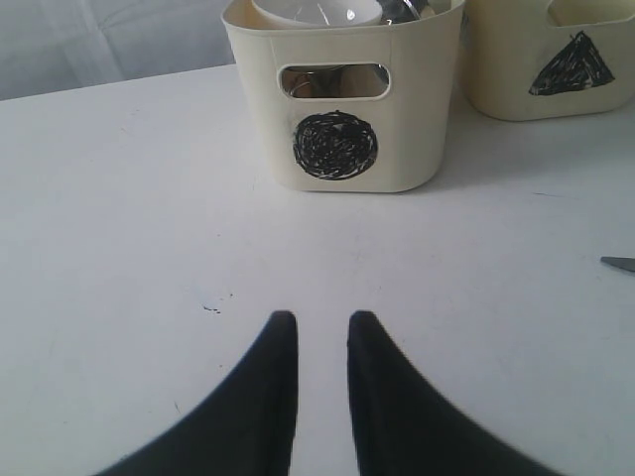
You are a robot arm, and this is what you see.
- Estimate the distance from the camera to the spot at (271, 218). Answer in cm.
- 43.0 cm
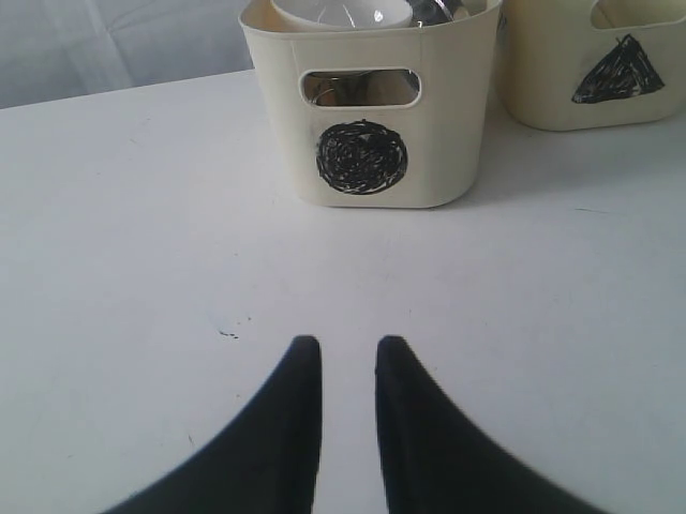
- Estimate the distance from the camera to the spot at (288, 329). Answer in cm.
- 35.1 cm
